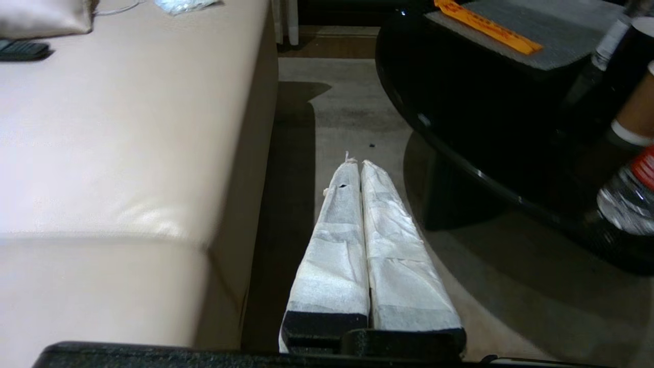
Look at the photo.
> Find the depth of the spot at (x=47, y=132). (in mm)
461 mm.
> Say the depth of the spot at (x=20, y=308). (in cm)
30.5 cm.
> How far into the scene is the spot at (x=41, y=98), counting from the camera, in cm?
51.1 cm.
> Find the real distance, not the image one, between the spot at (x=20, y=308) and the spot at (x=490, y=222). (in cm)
94.8 cm.
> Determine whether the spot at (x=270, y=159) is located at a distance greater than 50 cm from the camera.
Yes.
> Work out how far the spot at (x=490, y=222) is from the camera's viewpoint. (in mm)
903 mm.
